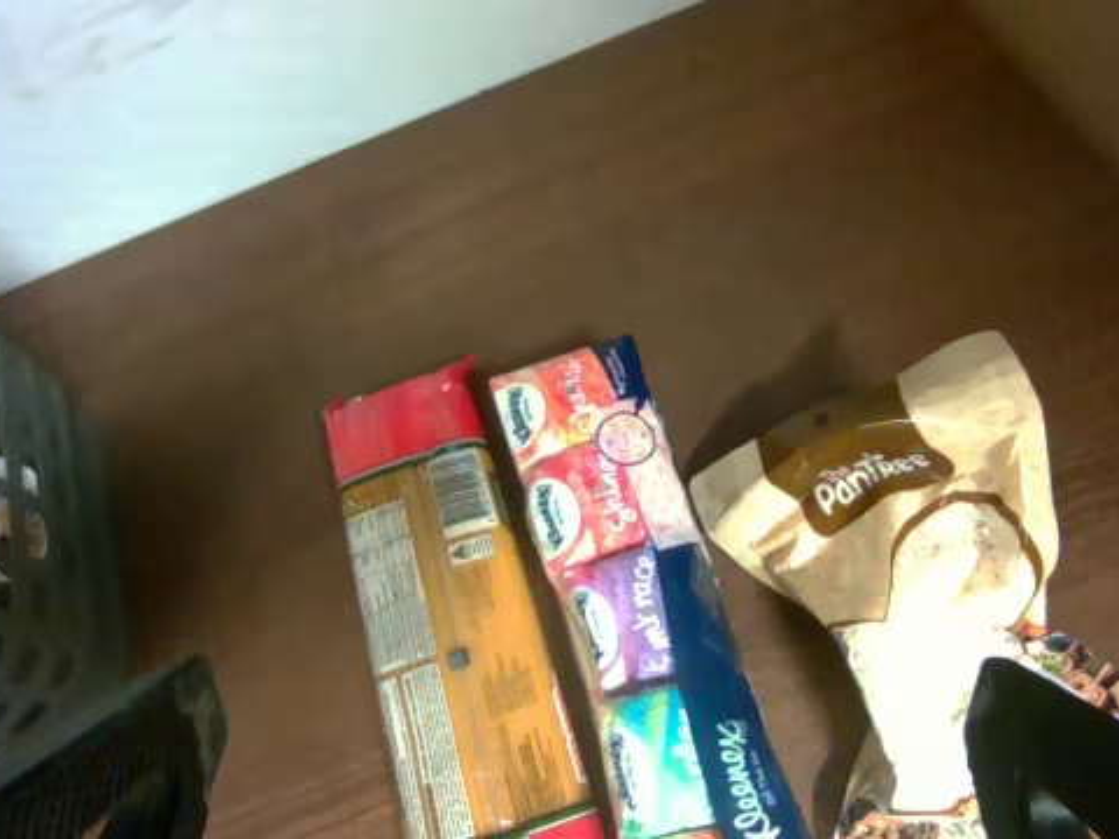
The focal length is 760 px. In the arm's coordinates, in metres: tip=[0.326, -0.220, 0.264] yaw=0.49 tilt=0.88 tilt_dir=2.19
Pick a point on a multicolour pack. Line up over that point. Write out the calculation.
Multicolour pack: at (688, 756)
Where the gripper would land: (683, 745)
Gap right in the image ≈ 0.002 m
Gap up in the image ≈ -0.003 m
Image right, in the arm's axes = (cos(yaw), sin(yaw)) = (cos(0.49), sin(0.49)) = (0.882, 0.471)
Image up, in the arm's axes = (-sin(yaw), cos(yaw)) = (-0.471, 0.882)
Move = gap right × image right + gap up × image up = 0.002 × (0.882, 0.471) + (-0.003) × (-0.471, 0.882) = (0.003, -0.002) m
New position = tip + move = (0.326, -0.220) + (0.003, -0.002) = (0.329, -0.222) m
Length of the move = √(0.003² + (-0.002)²) = 0.004 m
Already lined up (within 0.02 m)? 0.004 < 0.02, so yes
